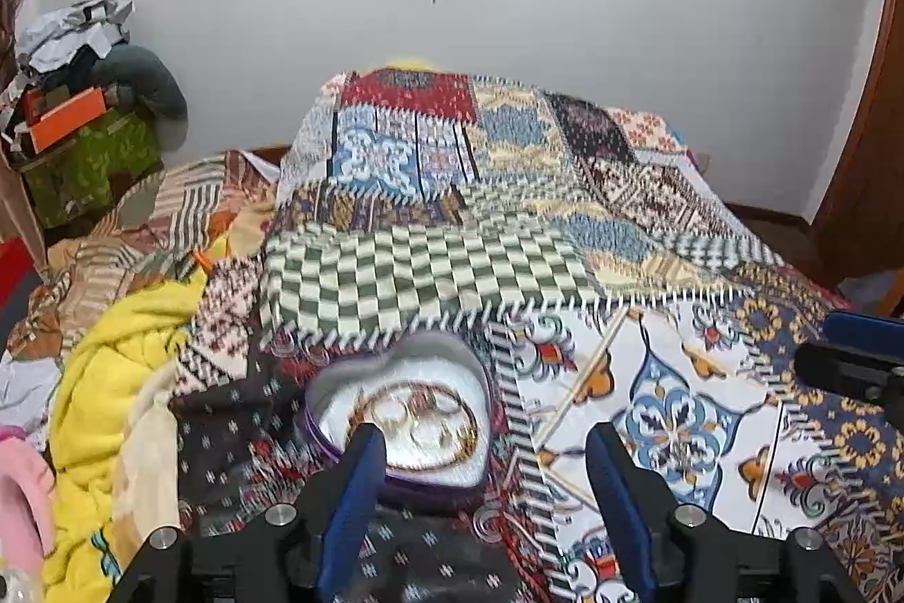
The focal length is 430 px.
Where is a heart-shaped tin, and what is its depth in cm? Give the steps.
Position in the image: (403, 376)
Opposite edges: (305, 396), (490, 413)
Size in the image = √((490 − 305)² + (413 − 396)²) = 186 px
Actual size ≈ 9.6 cm
Depth = focal length × actual size ÷ size in the image = 430 × 9.6 ÷ 186 = 22.2 cm
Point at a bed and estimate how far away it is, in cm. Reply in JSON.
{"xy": [692, 376], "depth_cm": 27.2}
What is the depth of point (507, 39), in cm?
122.0
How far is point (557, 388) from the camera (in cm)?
26.2
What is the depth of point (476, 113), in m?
0.68
